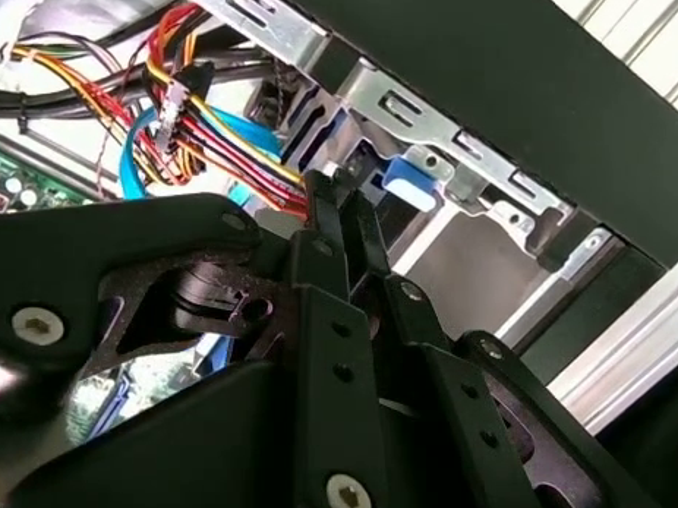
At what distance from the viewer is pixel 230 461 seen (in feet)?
0.229

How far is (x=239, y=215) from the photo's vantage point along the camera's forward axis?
0.375 feet

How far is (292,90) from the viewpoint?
280mm

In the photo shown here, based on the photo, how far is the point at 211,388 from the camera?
0.260 feet

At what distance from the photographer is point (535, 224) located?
193 millimetres

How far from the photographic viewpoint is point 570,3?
1.058 ft

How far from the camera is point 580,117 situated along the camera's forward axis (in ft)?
0.531

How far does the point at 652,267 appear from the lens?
19.0cm

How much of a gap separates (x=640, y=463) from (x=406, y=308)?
1.452ft

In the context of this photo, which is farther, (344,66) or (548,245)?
(548,245)

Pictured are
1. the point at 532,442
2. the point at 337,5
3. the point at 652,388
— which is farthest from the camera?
the point at 652,388

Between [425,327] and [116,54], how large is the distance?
9.68 inches

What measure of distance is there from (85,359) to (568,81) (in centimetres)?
13.9

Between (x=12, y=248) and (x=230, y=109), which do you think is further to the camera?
(x=230, y=109)

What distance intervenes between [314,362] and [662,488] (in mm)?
484

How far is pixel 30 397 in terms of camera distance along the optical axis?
0.210 ft

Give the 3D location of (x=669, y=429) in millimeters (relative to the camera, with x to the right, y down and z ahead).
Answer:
(257, 137, 468)

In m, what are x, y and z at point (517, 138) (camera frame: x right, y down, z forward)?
(0.049, -0.032, 0.162)

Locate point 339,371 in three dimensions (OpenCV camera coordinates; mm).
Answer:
(0, 17, 86)

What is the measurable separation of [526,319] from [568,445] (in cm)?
9.9

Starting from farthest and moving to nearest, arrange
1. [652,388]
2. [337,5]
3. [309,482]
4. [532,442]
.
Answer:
1. [652,388]
2. [337,5]
3. [532,442]
4. [309,482]

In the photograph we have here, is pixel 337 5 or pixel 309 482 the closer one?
pixel 309 482

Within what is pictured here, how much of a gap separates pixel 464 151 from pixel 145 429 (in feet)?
0.410
